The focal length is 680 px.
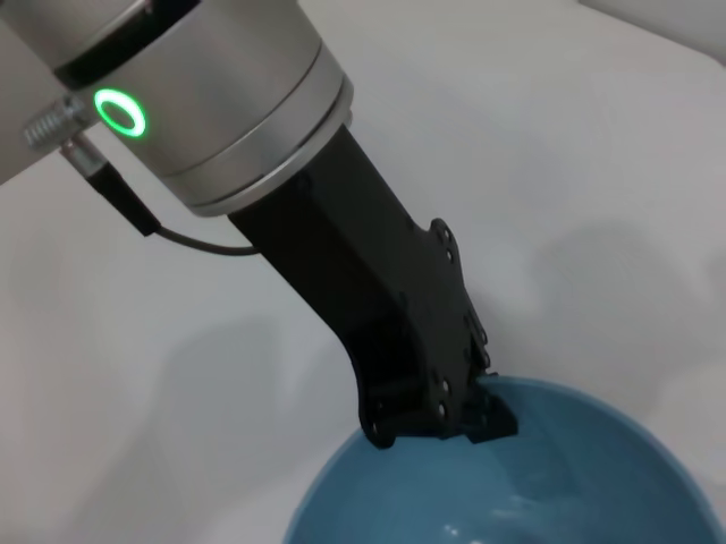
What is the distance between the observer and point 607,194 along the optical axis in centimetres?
44.9

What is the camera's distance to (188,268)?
522 millimetres

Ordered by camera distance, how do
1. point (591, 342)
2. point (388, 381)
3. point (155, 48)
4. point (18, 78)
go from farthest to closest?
point (18, 78) → point (591, 342) → point (388, 381) → point (155, 48)

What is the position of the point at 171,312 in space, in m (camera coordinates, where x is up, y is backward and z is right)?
(-0.028, -0.499, -0.144)

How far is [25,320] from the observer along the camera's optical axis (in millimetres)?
537

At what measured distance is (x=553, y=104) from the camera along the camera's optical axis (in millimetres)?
515

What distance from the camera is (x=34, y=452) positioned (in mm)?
456

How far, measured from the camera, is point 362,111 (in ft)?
1.89

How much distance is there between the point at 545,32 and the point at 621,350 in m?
0.31

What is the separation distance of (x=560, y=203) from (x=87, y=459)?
348 mm

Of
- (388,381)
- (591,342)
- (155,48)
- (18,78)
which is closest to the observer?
(155,48)

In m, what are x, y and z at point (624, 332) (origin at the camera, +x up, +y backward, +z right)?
(-0.033, -0.385, 0.141)

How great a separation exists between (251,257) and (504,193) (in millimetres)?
190

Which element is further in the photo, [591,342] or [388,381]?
[591,342]

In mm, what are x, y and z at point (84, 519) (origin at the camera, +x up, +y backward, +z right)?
(-147, -415, -171)

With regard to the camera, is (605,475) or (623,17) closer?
(605,475)

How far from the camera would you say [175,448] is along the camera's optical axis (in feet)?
1.40

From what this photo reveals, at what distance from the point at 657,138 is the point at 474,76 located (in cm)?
16.0

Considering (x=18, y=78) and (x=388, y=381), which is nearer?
(x=388, y=381)

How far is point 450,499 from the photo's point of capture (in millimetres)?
352

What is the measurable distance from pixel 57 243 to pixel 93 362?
0.15m

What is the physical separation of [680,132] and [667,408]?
0.675ft

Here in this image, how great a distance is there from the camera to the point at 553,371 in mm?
384
